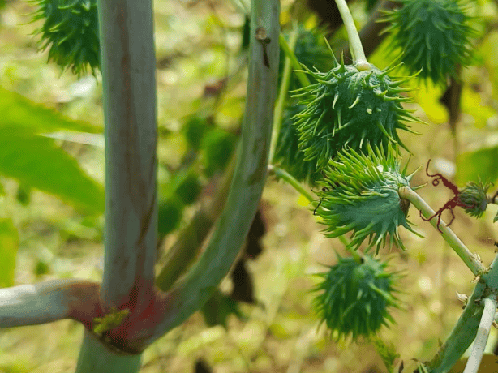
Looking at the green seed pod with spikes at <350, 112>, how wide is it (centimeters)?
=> Probably around 2.4 centimeters.
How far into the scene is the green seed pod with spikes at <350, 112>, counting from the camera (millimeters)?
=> 206 millimeters or so.
